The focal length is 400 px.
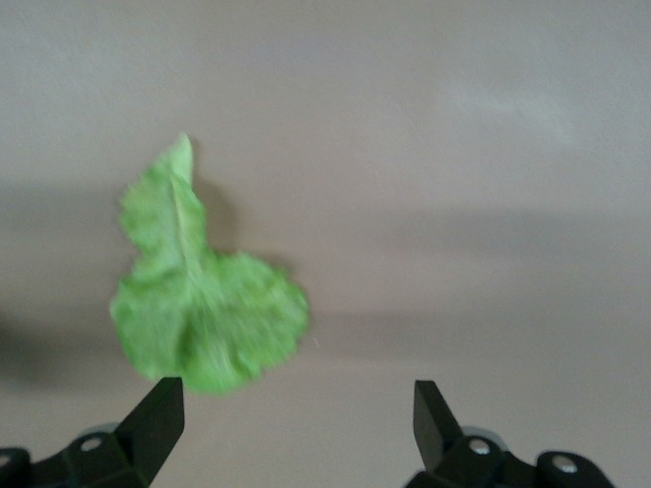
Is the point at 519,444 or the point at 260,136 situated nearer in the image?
the point at 260,136

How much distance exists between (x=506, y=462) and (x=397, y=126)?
0.202 m

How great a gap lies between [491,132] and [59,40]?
267mm

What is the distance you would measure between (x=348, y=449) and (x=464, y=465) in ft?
0.798

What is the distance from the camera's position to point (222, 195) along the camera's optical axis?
253 millimetres

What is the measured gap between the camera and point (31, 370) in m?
0.270

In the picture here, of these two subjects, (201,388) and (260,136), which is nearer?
(260,136)

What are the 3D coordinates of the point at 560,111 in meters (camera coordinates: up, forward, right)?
(0.090, 0.261, 0.156)

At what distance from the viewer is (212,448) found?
0.301 m

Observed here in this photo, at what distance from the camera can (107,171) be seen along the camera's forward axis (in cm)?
24.2

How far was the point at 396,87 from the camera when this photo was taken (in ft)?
0.809

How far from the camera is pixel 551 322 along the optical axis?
0.993 feet

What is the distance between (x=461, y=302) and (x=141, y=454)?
0.764 feet

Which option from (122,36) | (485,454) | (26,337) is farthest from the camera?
(26,337)

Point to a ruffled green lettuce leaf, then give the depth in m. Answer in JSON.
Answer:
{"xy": [198, 295], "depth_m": 0.258}

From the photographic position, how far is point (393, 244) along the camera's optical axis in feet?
0.895

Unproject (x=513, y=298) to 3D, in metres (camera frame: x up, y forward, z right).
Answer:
(-0.039, 0.294, 0.139)

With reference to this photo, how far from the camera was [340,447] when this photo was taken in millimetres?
313
